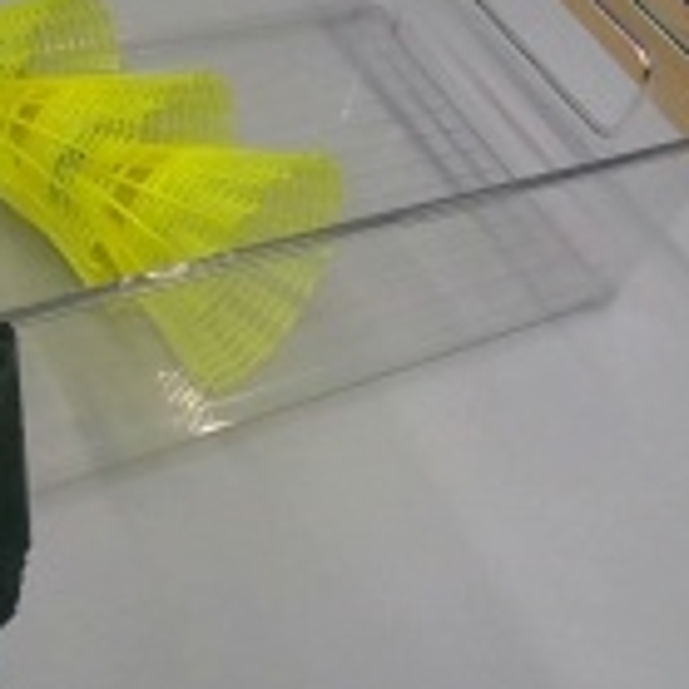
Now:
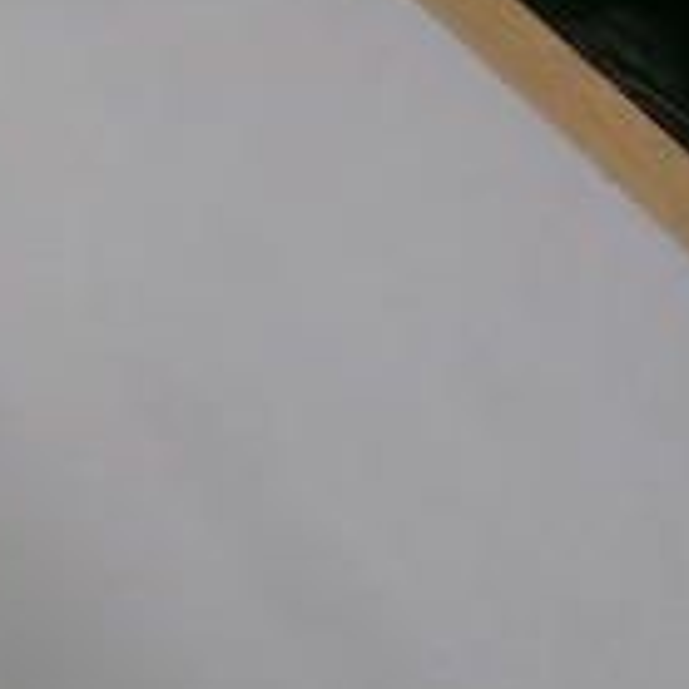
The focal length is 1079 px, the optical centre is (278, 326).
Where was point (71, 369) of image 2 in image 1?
out of view
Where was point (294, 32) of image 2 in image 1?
out of view
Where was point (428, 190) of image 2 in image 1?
out of view
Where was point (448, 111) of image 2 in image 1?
out of view
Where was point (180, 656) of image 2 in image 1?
out of view
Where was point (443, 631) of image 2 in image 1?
out of view
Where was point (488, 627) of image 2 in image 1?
out of view
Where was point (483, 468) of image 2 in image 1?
out of view
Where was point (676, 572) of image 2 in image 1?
out of view
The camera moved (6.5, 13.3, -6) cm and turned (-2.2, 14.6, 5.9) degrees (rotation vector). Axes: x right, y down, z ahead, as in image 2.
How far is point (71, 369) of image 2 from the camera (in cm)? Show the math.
Match in image 1: out of view, so can't triangulate
Estimated depth ~ 27.1 cm
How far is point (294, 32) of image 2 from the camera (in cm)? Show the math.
Match in image 1: out of view, so can't triangulate
Estimated depth ~ 40.2 cm
